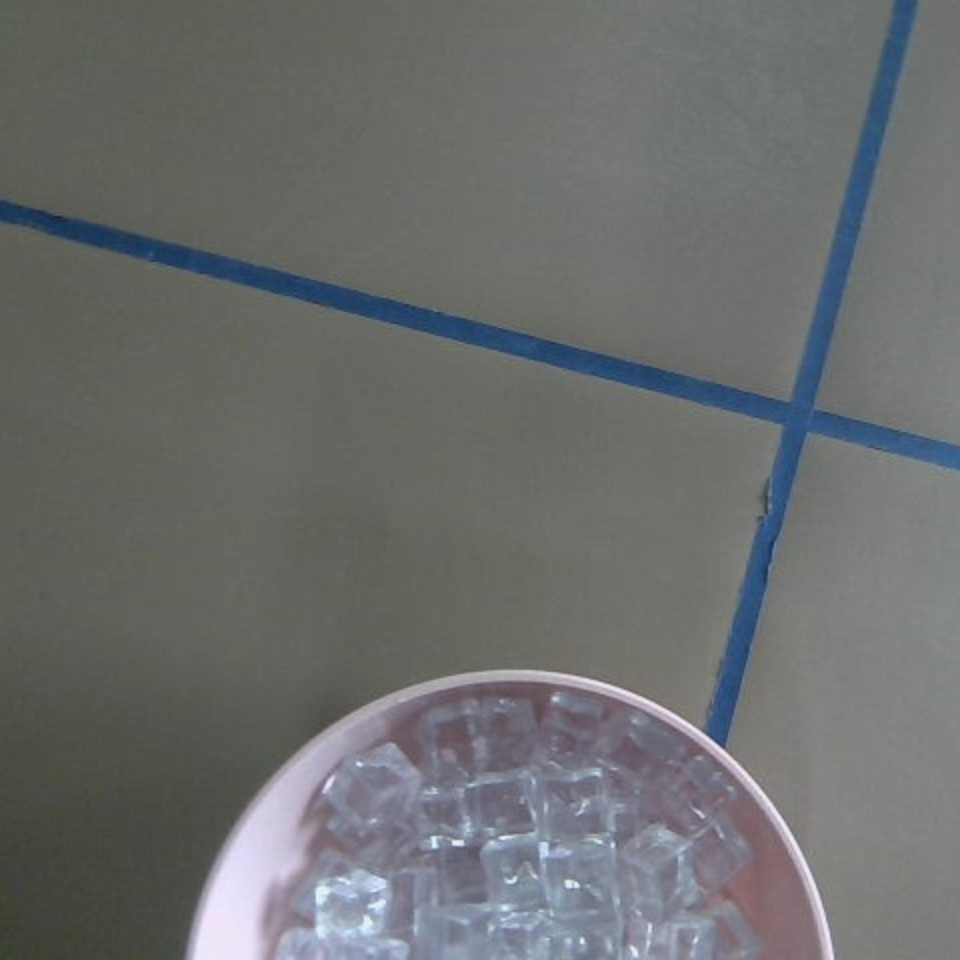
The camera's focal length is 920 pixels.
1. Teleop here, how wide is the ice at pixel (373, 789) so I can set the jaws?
I'd say 3.0cm.
